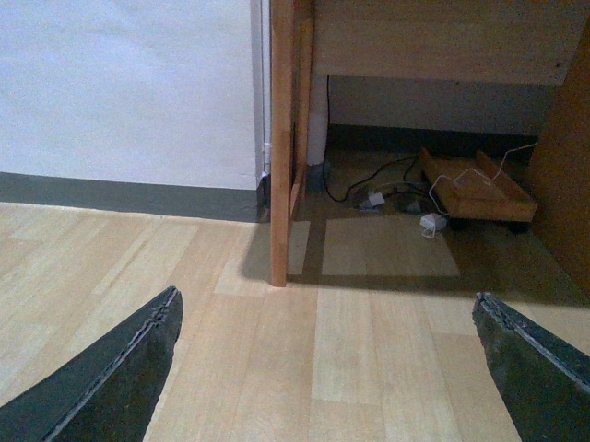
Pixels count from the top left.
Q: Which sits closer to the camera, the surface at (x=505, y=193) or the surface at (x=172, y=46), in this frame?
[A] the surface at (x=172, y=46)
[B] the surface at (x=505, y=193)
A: [A] the surface at (x=172, y=46)
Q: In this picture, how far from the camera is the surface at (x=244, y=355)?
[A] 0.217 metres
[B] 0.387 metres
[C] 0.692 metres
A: [C] 0.692 metres
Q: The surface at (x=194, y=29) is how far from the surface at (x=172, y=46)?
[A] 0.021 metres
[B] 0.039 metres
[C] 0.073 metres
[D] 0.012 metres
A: [C] 0.073 metres
